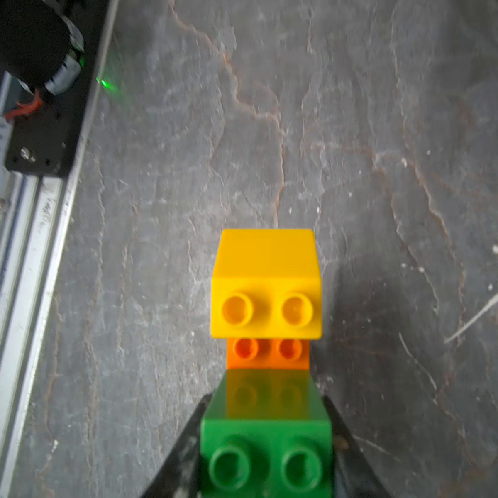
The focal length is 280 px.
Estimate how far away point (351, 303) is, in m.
0.171
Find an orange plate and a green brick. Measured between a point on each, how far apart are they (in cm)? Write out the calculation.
Orange plate: pixel (250, 353), depth ≈ 9.6 cm
Green brick: pixel (266, 426), depth ≈ 6.8 cm
Difference across the image ≈ 0.9 cm
Depth difference = 9.6 - 6.8 = 2.8 cm
Distance = √(difference across the image² + depth difference²) = √(0.9² + 2.8²) = 2.9 cm
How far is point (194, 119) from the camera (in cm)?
21.5
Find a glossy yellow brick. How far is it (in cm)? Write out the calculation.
Location: (266, 274)
Edges: (211, 284), (321, 284)
Size in the image = 321 - 211 = 110 px
True size ≈ 3.2 cm
Distance = focal length × true size / size in the image = 280 × 3.2 / 110 = 8.1 cm
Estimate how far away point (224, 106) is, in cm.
21.0
